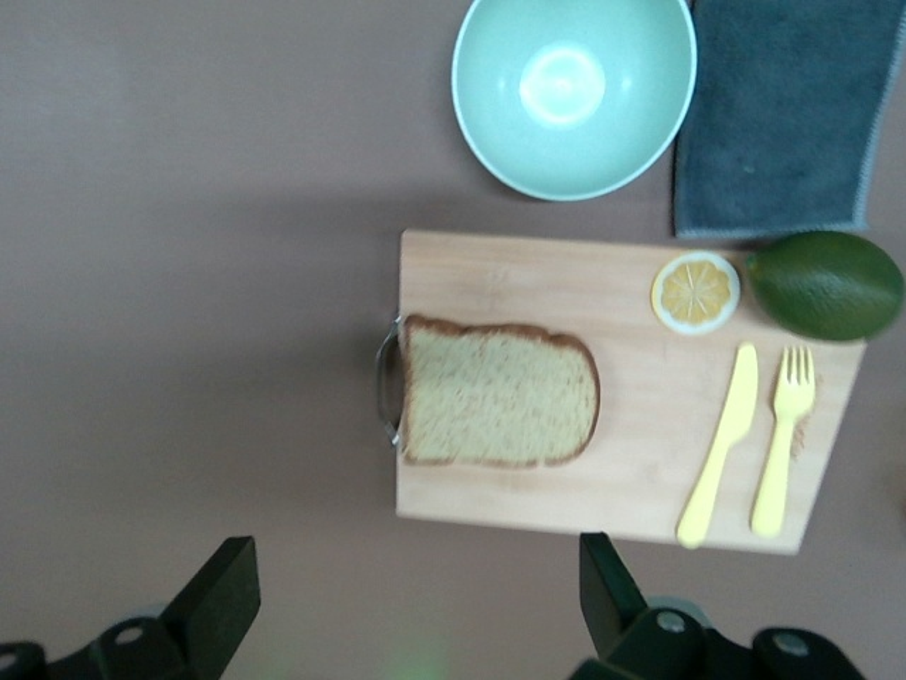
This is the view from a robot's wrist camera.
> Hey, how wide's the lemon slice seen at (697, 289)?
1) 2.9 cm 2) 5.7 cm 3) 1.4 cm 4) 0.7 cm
2)
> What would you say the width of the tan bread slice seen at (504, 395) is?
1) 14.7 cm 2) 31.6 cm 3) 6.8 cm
1)
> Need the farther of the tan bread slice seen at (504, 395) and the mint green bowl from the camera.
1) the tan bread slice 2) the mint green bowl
1)
